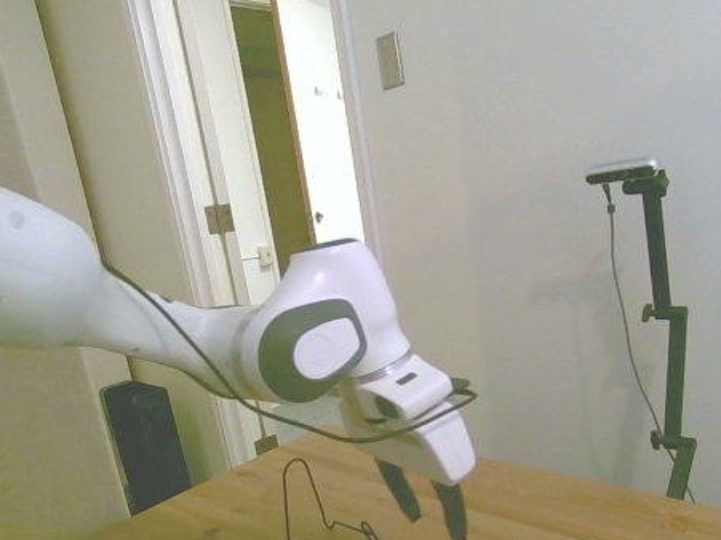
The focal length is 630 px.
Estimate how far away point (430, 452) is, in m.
0.613
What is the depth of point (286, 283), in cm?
57.7
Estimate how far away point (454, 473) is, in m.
0.606
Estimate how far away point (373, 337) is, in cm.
61.1
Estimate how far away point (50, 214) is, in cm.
42.2
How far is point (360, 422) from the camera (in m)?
0.720
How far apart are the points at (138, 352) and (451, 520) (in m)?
0.355
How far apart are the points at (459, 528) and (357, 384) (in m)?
0.199
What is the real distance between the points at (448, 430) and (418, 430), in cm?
3.0
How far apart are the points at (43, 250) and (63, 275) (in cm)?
2.0
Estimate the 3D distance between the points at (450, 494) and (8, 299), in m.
0.432
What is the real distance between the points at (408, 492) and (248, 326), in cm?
30.5
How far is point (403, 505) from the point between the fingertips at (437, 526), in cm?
4.8
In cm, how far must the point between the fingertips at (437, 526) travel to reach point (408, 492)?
5.3
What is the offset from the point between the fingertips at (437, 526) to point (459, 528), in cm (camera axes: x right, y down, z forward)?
2.3, -1.1, -4.6
